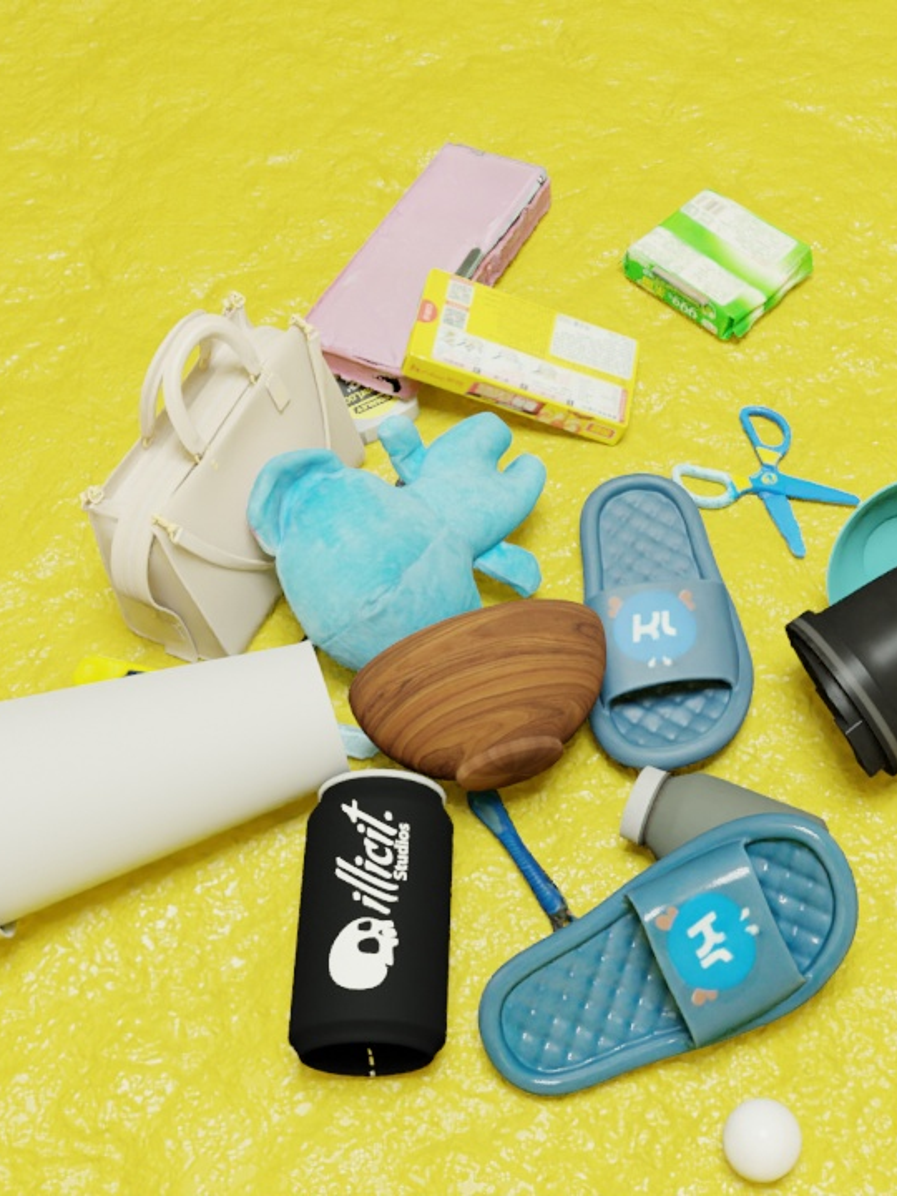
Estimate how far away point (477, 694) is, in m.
0.807
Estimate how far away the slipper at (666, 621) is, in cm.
92.6
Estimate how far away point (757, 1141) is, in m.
0.751
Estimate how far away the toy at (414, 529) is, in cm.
92.1
